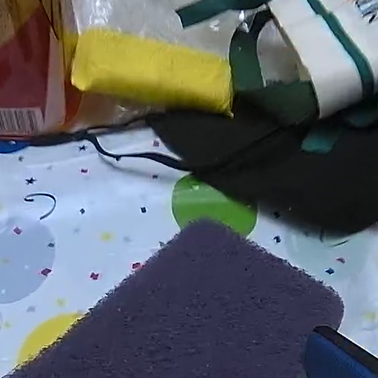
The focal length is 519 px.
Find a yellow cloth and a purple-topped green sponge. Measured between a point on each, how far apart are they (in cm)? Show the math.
Yellow cloth: at (152, 69), depth ≈ 26.5 cm
Purple-topped green sponge: at (169, 342), depth ≈ 16.2 cm
Gap across the image ≈ 11.6 cm
Depth gap = 26.5 − 16.2 = 10.3 cm
Distance = √(gap across the image² + depth gap²) = √(11.6² + 10.3²) = 15.5 cm
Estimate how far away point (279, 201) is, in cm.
22.8
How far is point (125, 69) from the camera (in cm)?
26.2
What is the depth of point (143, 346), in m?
0.162
